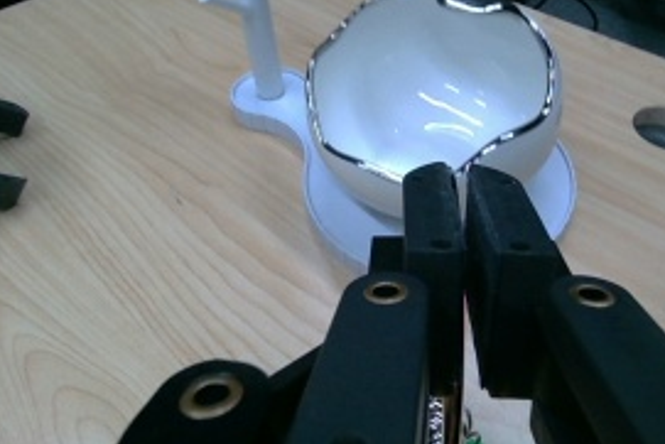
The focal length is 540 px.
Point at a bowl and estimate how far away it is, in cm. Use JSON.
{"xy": [435, 67], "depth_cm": 33.2}
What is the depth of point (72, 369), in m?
0.261
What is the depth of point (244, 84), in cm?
39.4
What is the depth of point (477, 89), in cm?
32.9
